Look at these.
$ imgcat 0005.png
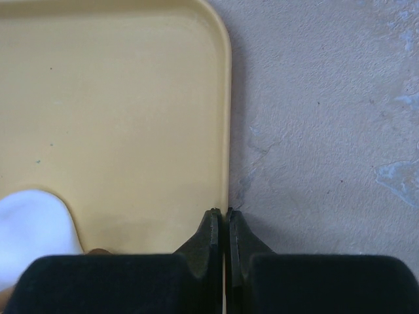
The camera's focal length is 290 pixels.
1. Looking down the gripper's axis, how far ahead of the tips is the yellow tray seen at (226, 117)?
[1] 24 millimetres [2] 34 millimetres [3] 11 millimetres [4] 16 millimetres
2
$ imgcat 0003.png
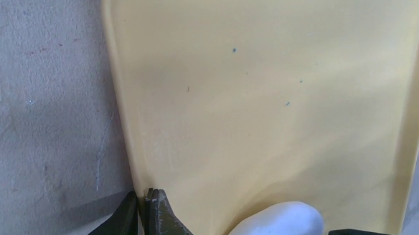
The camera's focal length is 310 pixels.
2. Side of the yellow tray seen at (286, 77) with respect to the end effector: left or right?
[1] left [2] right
2
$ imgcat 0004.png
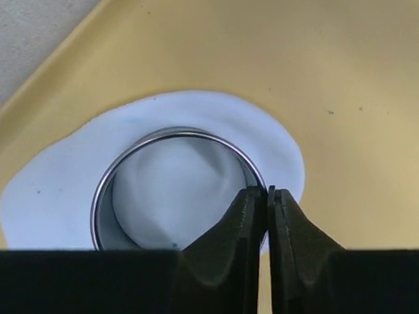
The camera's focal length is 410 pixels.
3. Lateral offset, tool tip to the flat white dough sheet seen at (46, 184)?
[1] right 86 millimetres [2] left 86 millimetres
2
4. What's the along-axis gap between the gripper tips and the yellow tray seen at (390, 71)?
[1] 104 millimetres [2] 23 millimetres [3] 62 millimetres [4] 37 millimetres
3
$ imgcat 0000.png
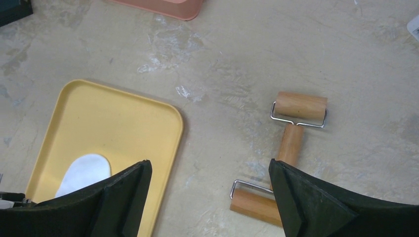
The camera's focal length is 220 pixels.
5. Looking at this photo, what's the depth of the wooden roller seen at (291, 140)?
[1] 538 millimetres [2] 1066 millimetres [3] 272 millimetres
3
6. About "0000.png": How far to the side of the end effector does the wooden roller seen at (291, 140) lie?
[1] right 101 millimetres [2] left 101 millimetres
1
